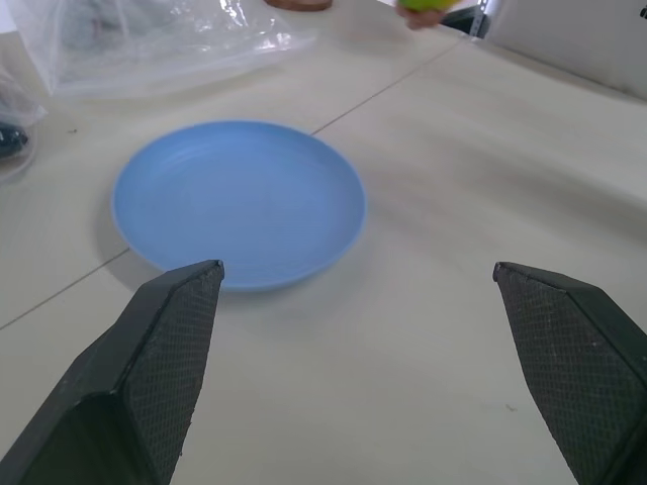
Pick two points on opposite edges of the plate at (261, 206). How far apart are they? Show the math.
Real span ≈ 18.3 cm
Opposite edges: (112, 206), (365, 206)
Apparent span = 365 − 112 = 253 px
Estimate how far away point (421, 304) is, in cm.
27.6
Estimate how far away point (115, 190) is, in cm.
28.7
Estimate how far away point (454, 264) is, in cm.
30.7
